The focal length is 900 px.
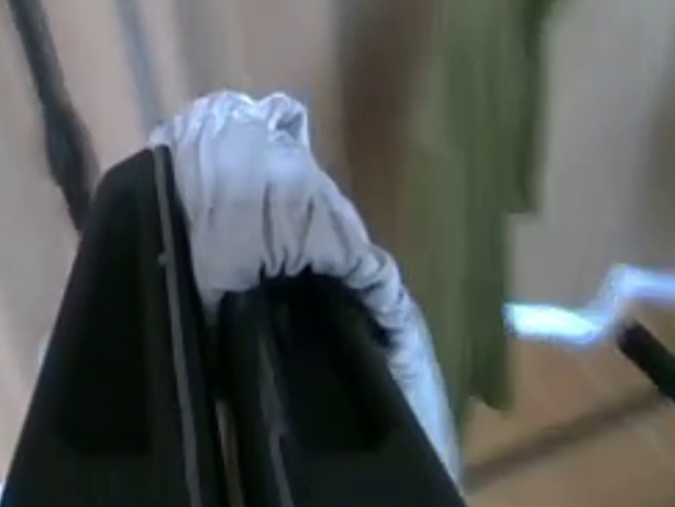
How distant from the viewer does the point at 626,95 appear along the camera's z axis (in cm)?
112.1

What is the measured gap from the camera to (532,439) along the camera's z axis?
136.8cm

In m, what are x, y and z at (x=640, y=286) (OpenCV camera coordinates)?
(0.418, 0.045, 1.428)

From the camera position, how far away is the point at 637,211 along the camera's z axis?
1289 millimetres

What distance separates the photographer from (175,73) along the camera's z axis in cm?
82.6

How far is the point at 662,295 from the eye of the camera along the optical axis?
1.469 m

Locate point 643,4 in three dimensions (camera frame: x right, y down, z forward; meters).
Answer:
(0.311, -0.264, 1.037)

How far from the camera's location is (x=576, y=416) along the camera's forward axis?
4.582ft

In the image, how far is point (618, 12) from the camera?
1026 millimetres

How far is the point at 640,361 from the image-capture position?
1409 mm

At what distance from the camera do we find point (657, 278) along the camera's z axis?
143.5 centimetres
